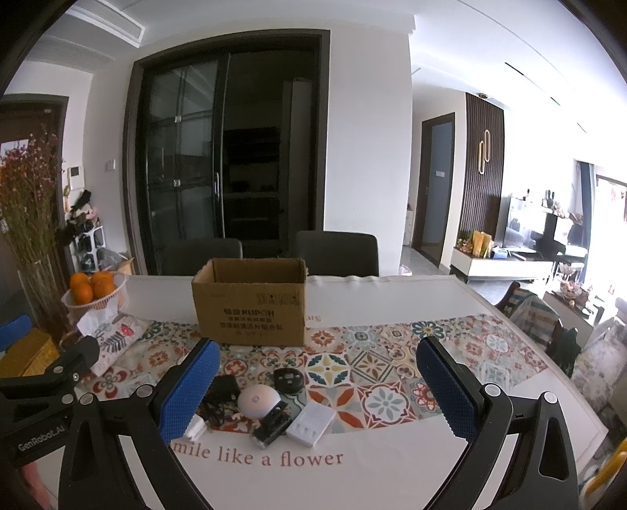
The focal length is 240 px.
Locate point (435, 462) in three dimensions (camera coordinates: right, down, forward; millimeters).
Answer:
(175, 284, 240)

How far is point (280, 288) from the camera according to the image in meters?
0.440

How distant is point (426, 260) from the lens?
10.760 ft

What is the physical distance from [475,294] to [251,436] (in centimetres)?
82.5

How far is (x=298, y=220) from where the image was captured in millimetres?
1799

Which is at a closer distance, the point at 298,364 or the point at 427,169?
the point at 298,364

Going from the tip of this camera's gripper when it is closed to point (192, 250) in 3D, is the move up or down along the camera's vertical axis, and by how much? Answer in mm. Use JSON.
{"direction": "up", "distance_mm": 112}

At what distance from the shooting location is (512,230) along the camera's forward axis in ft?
7.954

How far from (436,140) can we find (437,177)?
578mm

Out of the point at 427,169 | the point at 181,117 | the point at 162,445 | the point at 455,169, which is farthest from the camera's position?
the point at 427,169

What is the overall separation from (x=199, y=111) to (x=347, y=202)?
128.6 centimetres

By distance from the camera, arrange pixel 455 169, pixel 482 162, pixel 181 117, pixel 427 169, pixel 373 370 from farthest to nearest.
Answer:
1. pixel 427 169
2. pixel 455 169
3. pixel 482 162
4. pixel 181 117
5. pixel 373 370

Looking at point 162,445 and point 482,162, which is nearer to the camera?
point 162,445

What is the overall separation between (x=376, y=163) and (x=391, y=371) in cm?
140.1

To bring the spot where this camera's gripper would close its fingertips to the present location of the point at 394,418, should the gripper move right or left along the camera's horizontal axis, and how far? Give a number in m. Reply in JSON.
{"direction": "right", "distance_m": 0.126}

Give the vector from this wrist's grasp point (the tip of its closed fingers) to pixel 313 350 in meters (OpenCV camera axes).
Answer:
(-0.009, 0.134, 0.367)

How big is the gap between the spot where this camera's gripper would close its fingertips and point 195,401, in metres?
0.073

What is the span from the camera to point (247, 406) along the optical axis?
1.052 feet

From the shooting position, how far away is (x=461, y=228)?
2.482 m

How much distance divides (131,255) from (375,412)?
206.3 centimetres

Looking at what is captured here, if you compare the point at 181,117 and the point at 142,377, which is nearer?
the point at 142,377

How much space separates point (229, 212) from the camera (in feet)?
9.303

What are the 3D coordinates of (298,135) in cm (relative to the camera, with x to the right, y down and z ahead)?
(-13.9, -97.9, 155.7)

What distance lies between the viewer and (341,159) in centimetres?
144.3

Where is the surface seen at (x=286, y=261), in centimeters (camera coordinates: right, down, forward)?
(-7.1, -2.0, 56.3)

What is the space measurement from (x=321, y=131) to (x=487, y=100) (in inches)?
94.03

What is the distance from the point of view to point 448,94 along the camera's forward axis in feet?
6.805
